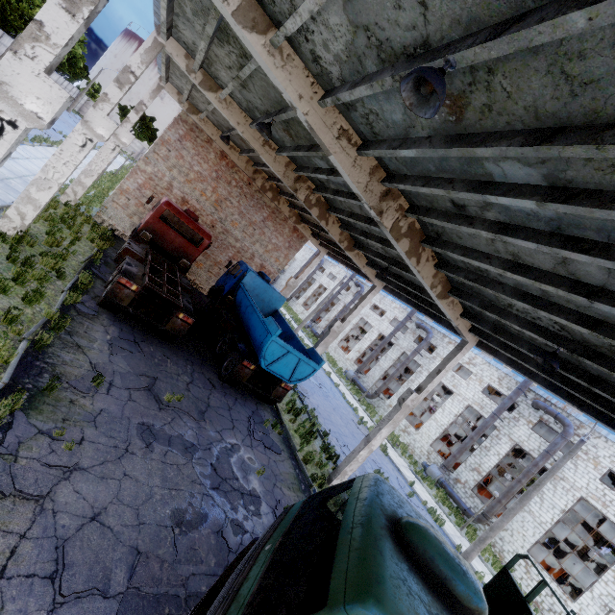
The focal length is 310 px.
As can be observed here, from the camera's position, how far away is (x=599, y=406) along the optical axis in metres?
7.79

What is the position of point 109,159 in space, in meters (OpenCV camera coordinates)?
(-9.97, -7.41, 15.45)

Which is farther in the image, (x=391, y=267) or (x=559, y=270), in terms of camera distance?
(x=391, y=267)

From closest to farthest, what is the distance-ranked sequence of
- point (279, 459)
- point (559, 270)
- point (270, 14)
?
point (270, 14), point (559, 270), point (279, 459)

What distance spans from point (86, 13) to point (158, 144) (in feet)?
45.4

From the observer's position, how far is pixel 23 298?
7.80 m

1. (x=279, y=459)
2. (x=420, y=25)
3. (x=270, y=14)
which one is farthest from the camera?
(x=279, y=459)

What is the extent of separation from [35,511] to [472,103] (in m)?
8.36

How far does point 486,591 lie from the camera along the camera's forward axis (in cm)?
461

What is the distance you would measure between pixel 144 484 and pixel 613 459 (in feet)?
91.1

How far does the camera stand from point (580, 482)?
2042 centimetres

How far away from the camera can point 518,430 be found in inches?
949

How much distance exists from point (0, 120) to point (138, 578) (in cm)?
724

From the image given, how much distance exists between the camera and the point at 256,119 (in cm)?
1057

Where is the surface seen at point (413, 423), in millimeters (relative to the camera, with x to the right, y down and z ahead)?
(15097, 16463, 43719)

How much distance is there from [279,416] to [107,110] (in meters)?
12.6

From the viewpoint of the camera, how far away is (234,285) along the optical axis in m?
16.5

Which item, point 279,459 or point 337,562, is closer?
point 337,562

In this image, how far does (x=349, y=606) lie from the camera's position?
2393 mm

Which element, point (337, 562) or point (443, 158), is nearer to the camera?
point (337, 562)

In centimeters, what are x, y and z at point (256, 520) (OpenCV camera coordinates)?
(-127, 526, 760)

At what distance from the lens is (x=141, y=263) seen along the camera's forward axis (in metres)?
12.7

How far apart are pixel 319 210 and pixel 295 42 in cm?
806
